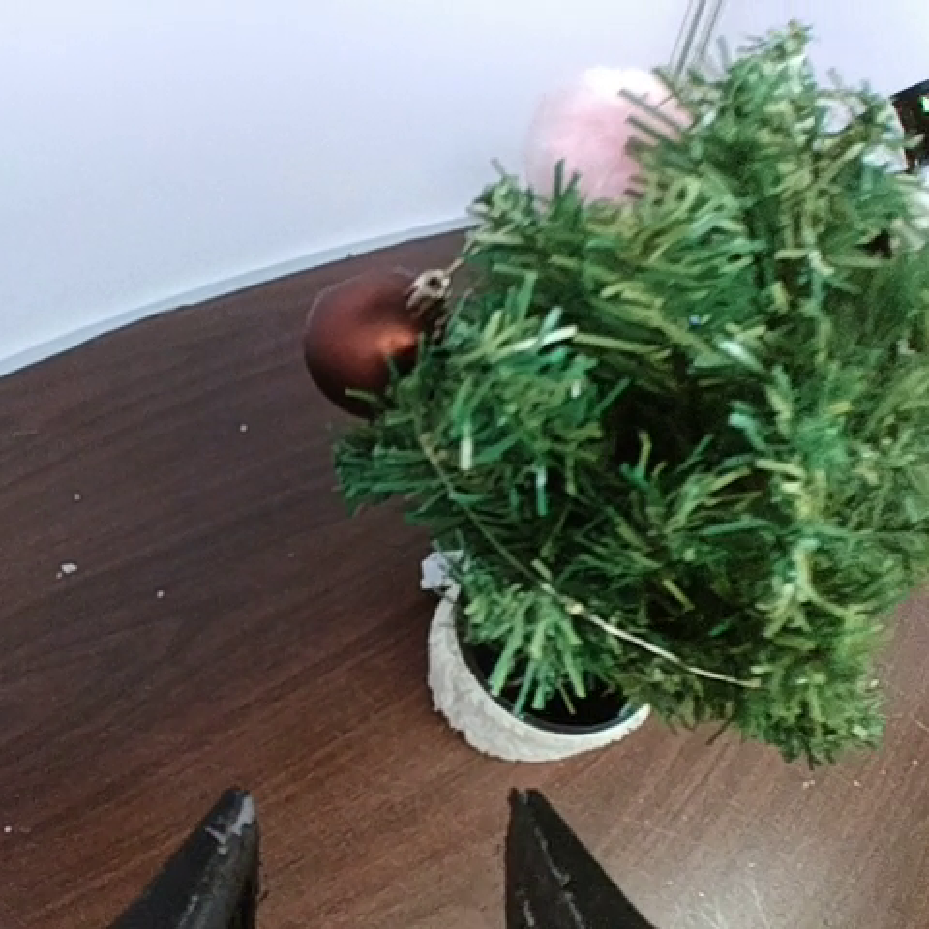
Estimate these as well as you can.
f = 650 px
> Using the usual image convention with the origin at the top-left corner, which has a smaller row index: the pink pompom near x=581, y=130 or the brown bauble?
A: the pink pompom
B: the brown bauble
A
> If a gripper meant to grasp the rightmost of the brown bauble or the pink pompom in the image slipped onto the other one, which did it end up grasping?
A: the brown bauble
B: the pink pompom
A
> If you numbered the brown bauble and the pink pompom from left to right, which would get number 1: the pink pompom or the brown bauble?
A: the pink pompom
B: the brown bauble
B
